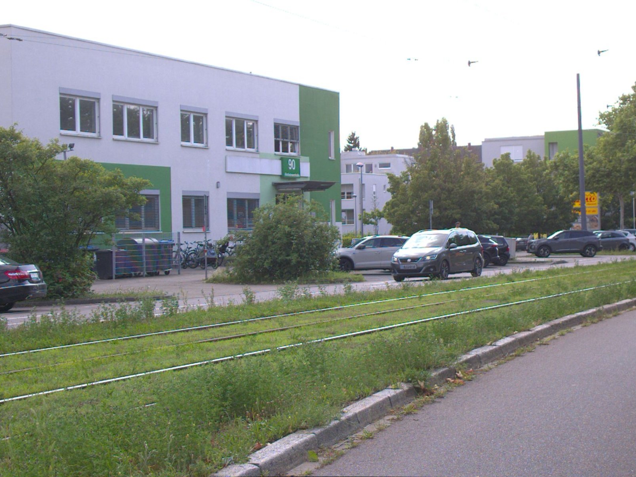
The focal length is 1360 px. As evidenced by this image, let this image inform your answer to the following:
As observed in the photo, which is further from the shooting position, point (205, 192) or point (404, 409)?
point (205, 192)

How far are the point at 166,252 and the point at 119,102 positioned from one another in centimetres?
829

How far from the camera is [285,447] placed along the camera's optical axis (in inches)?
334

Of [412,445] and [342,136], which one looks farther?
[342,136]

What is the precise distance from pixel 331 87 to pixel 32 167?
132 ft

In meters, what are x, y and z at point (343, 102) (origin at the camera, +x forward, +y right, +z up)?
(75.27, 1.40, 7.44)

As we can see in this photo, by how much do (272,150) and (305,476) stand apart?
59.5 metres

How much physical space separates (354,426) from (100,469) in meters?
2.76

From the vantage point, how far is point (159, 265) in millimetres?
49876

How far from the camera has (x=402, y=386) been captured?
11535 mm

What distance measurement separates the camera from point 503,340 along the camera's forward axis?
625 inches

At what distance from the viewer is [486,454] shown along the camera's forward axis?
886cm

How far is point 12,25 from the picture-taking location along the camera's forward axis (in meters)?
50.1

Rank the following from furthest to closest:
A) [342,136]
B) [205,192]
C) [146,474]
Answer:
1. [342,136]
2. [205,192]
3. [146,474]

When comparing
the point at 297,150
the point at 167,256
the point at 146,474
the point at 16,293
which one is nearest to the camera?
the point at 146,474

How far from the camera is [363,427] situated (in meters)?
9.62

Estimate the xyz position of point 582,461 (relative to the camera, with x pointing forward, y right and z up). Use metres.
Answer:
(8.63, 1.67, -1.40)

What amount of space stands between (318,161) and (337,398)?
61895mm

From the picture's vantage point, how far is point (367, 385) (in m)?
10.9

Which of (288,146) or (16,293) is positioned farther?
(288,146)

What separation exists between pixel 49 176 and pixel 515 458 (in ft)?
94.3

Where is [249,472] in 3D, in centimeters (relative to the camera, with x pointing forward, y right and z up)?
(769, -39, -131)

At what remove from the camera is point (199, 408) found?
28.9ft
